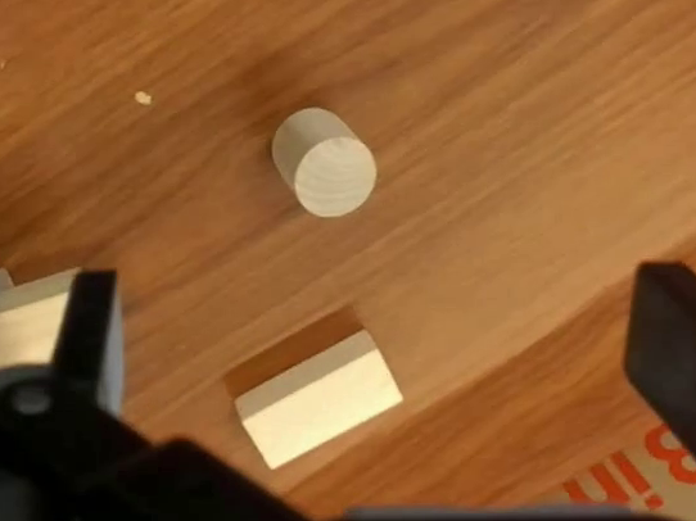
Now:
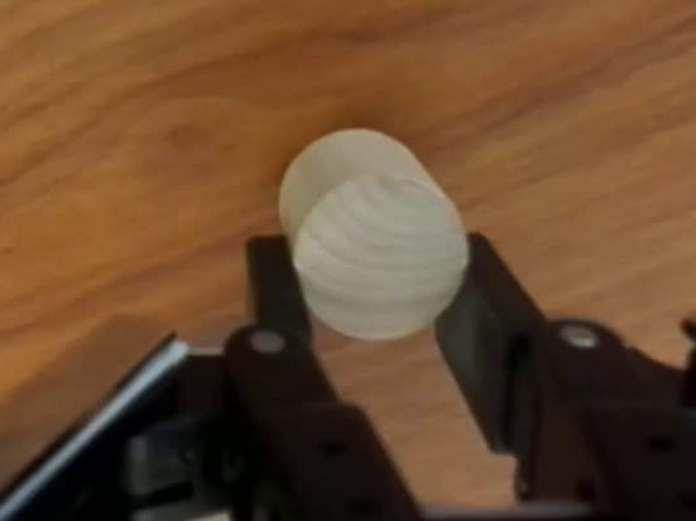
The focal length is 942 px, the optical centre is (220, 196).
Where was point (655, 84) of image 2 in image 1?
[504, 78]
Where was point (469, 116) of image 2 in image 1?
[413, 113]
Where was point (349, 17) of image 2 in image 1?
[344, 74]
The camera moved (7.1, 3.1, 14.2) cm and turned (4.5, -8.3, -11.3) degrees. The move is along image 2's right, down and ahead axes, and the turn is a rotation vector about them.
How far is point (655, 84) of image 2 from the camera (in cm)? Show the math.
Same point in image 1: (504, 78)
Lens distortion: small
Without the rotation = (504, 78) rotated by (-4.5, 8.3, 11.3) degrees = (670, 222)
Parallax in y = 222 - 84 = 138 px
Pixels from centre = 222 - 196 = 26 px
Depth = (focal length × move down - pixels from centre × move ahead) / parallax = (942 × 3.1 - 26 × 14.2) / 138 = (2920.2 - 369.2) / 138 = 2551 / 138 = 18.5 cm
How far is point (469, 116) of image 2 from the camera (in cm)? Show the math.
Same point in image 1: (413, 113)
Lens distortion: small
Without the rotation = (413, 113) rotated by (-4.5, 8.3, 11.3) degrees = (565, 240)
Parallax in y = 240 - 116 = 124 px
Pixels from centre = 240 - 196 = 44 px
Depth = (focal length × move down - pixels from centre × move ahead) / parallax = (942 × 3.1 - 44 × 14.2) / 124 = (2920.2 - 624.8) / 124 = 2295.4 / 124 = 18.5 cm
